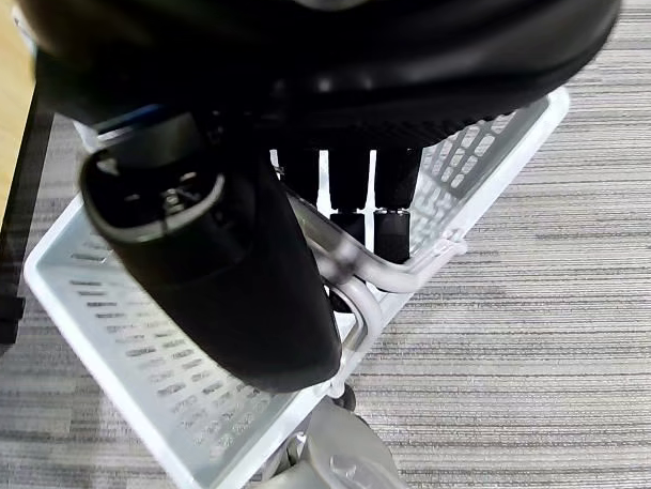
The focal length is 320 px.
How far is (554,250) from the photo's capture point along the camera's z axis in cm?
55.5

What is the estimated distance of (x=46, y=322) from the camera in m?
0.575

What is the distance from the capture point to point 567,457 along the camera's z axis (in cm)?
47.9

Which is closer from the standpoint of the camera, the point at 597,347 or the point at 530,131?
the point at 530,131

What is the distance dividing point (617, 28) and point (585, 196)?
388 millimetres

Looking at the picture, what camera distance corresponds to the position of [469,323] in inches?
21.08

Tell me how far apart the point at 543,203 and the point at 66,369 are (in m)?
0.881

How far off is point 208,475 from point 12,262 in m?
0.624

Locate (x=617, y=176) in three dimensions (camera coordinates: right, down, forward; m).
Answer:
(0.525, -0.123, 0.580)

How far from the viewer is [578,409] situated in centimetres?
49.4

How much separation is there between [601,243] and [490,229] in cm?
18.6

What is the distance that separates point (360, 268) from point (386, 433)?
0.497 meters

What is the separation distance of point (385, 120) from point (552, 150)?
692 millimetres

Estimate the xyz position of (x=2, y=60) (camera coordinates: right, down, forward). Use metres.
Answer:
(-0.551, -0.314, 0.551)

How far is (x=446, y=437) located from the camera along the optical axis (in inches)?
19.56

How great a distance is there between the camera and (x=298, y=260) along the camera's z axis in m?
0.063

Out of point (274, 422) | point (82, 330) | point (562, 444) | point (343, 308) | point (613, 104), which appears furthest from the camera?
point (613, 104)

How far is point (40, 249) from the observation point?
285mm

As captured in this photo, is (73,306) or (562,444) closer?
(73,306)

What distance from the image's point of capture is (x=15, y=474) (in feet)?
1.701

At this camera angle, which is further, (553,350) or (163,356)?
(553,350)

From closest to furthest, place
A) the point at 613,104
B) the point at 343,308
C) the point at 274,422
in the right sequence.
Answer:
the point at 343,308 < the point at 274,422 < the point at 613,104

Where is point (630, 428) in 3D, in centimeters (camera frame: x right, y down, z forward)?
(46.8, 28.3, 48.2)
